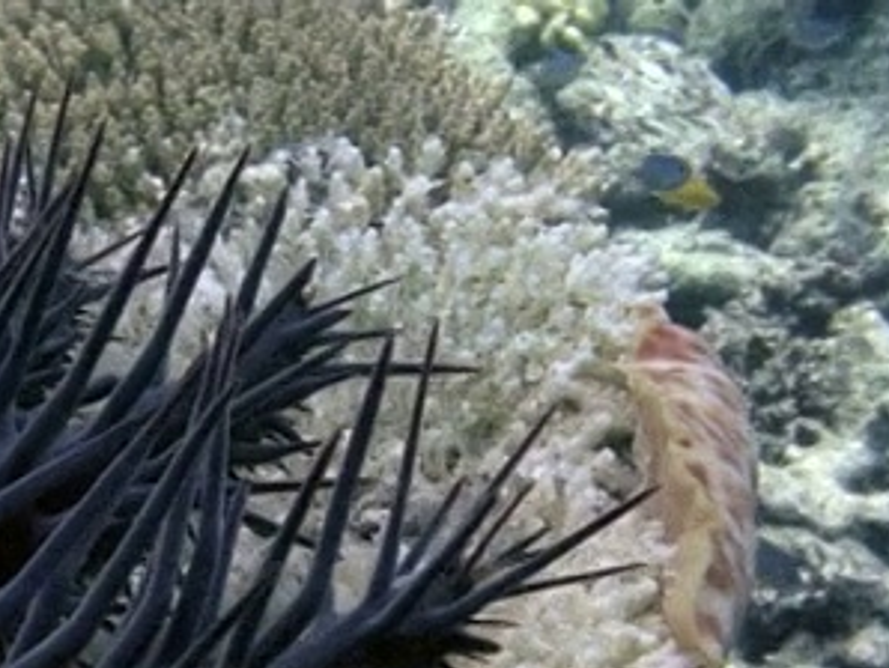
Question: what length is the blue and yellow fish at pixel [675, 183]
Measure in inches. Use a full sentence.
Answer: Taking its longest dimension, the blue and yellow fish at pixel [675, 183] measures about 2.0 inches.

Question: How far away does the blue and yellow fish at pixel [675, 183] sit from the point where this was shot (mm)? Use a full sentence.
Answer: The distance from the camera to the blue and yellow fish at pixel [675, 183] is 1430 millimetres.

